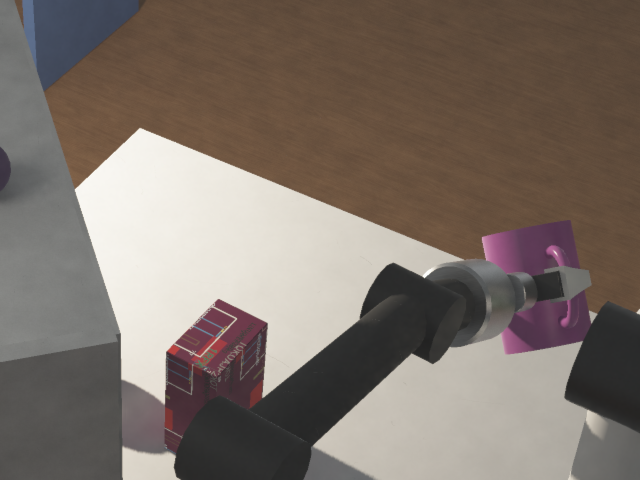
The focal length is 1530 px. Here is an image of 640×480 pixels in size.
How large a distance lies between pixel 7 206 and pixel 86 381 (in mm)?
148

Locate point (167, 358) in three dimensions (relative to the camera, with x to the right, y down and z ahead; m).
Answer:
(-0.160, 0.124, 1.603)

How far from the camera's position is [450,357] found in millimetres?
1841

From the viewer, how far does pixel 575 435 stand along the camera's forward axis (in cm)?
176.4

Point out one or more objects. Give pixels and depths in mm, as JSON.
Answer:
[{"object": "mug", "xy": [532, 260], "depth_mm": 1399}]

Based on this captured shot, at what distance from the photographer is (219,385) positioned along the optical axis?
159.0 centimetres

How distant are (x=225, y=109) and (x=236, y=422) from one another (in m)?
2.780

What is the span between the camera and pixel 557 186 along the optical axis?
3.547m

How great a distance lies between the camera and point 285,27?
12.922 feet

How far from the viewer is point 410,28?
13.057 feet

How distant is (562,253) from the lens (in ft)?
4.510

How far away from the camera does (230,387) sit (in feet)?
5.317

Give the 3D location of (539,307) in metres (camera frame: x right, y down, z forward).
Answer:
(0.200, 0.062, 1.397)

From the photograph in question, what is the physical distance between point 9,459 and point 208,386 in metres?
0.600

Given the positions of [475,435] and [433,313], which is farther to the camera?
[475,435]

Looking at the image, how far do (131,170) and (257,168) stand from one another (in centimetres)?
146.5

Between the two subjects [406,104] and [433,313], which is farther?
[406,104]

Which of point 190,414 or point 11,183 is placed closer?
point 11,183
